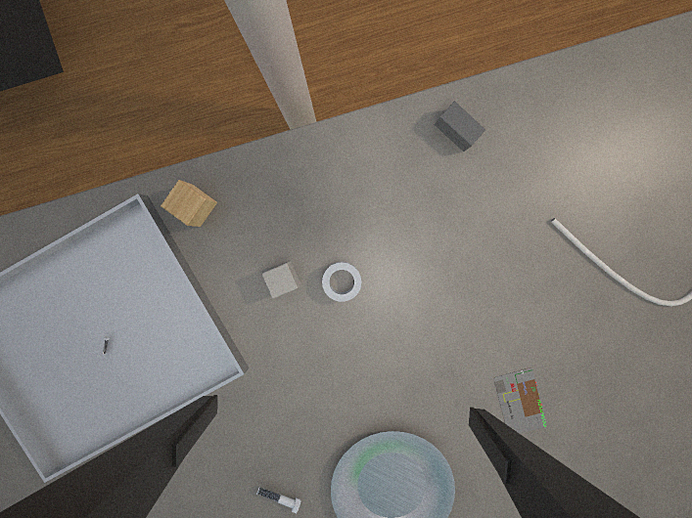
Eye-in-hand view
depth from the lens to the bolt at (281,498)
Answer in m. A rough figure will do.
0.45 m.
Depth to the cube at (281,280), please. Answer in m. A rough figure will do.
Its depth is about 0.41 m.
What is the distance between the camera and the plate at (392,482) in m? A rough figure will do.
Close to 0.45 m.
